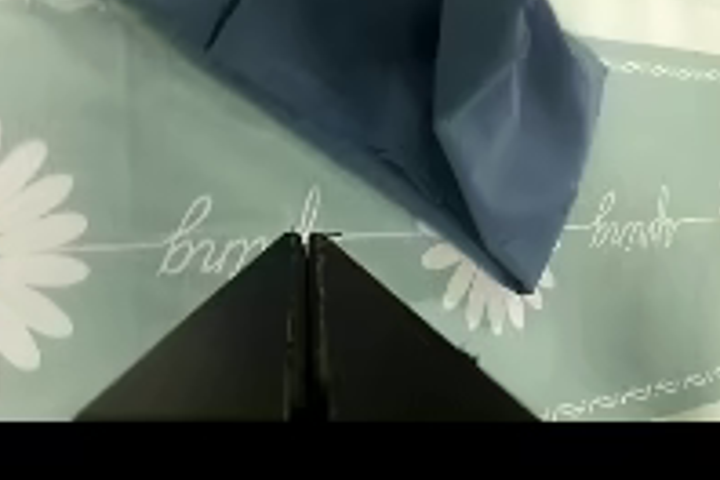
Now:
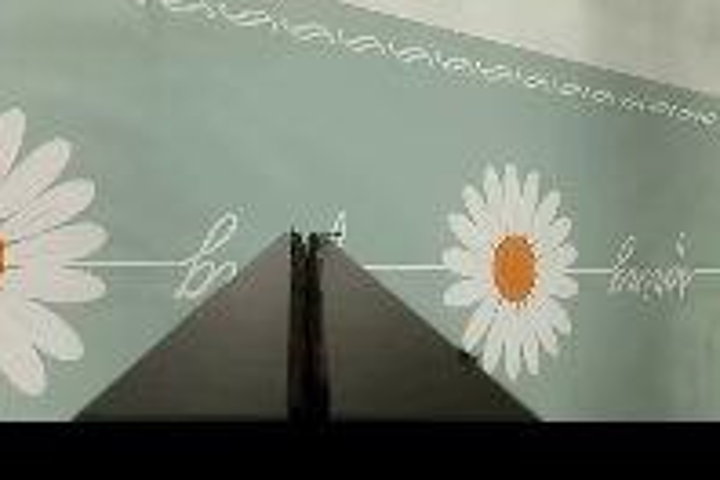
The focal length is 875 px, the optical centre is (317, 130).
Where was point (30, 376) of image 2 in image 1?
[25, 354]
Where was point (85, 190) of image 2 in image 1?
[63, 183]
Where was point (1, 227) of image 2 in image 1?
out of view
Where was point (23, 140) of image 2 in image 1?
[1, 142]
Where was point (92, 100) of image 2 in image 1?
[63, 101]
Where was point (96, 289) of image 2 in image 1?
[81, 271]
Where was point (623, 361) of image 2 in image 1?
[611, 311]
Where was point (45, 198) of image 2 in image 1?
[26, 193]
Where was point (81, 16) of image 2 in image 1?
[47, 25]
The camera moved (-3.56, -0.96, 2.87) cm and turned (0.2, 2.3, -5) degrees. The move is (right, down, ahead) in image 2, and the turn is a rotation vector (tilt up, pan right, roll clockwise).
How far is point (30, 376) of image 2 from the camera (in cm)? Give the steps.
Match in image 1: (25, 354)
Lens distortion: small
Without the rotation = (25, 354) rotated by (-0.2, -2.3, 5) degrees = (-34, 332)
Disparity in x = -34 - 30 = -64 px
Pixels from centre = -34 - 317 = -351 px
Depth = (focal length * move right - pixels from centre * move ahead) / disparity = (875 * (-3.56) - (-351) * 2.87) / (-64) = (-3115 - (-1007.37)) / (-64) = -2107.63 / (-64) = 32.9 cm
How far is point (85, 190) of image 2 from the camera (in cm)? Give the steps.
Match in image 1: (63, 183)
Lens distortion: small
Without the rotation = (63, 183) rotated by (-0.2, -2.3, 5) degrees = (21, 163)
Disparity in x = 21 - 85 = -64 px
Pixels from centre = 21 - 317 = -296 px
Depth = (focal length * move right - pixels from centre * move ahead) / disparity = (875 * (-3.56) - (-296) * 2.87) / (-64) = (-3115 - (-849.52)) / (-64) = -2265.48 / (-64) = 35.4 cm
